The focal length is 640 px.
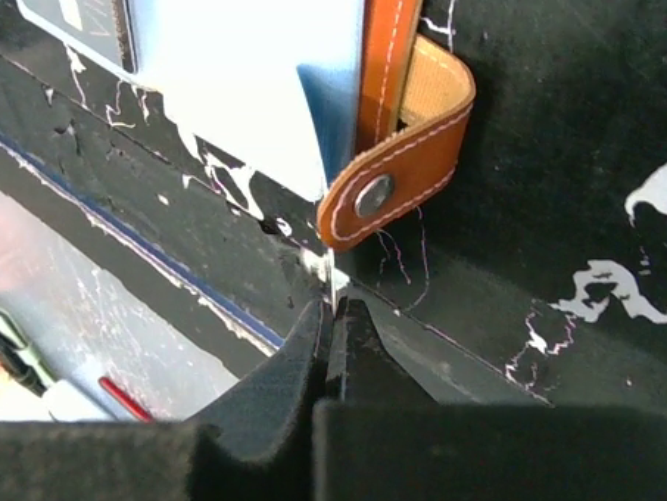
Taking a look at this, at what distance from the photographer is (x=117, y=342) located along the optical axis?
0.457 meters

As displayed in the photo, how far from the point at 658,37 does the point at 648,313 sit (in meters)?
0.059

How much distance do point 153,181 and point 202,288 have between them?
0.171ft

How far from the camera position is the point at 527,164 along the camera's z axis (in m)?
0.131

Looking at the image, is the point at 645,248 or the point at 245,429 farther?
the point at 645,248

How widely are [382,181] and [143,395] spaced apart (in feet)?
1.384

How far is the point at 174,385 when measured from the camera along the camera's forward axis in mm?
416

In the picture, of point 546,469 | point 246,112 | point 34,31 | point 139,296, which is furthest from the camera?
point 139,296

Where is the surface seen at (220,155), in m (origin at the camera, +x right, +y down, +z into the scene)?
(-0.037, -0.031, 0.212)

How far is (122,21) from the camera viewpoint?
0.183 m

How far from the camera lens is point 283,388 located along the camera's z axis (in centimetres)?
9.2

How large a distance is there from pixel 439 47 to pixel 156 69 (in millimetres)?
98

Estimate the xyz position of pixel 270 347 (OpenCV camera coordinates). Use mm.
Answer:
(-26, 40, 267)

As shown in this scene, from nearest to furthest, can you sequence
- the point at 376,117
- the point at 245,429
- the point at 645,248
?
the point at 245,429 → the point at 645,248 → the point at 376,117

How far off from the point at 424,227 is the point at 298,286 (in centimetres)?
8.0

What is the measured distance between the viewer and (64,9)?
19.9 centimetres

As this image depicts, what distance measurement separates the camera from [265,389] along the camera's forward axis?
0.093 metres

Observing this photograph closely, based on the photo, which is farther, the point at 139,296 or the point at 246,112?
the point at 139,296

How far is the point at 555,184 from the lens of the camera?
0.423ft

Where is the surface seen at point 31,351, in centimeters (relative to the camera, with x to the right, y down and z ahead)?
(-32.6, 10.9, 71.0)

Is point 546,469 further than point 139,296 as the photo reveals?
No

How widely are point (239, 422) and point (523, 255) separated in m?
0.089

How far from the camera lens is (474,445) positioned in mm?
33
